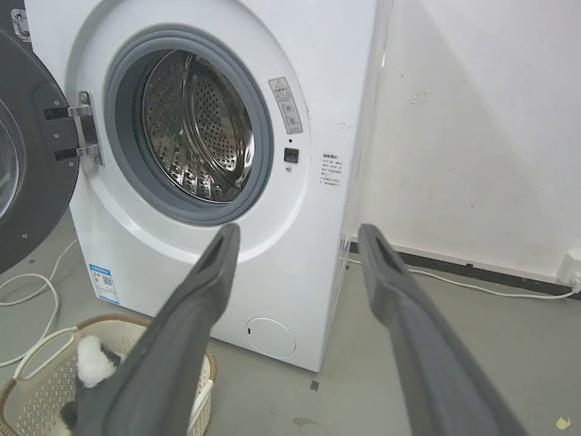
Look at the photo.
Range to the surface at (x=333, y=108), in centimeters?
about 39.0cm
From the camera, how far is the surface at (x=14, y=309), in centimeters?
about 75.3cm
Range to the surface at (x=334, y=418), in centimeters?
about 56.8cm
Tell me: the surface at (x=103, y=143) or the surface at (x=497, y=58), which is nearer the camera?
the surface at (x=103, y=143)
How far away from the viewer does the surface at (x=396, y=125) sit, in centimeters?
about 85.5cm
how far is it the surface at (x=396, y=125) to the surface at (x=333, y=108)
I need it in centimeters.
about 54.2cm
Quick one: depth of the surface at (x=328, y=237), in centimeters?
about 47.1cm
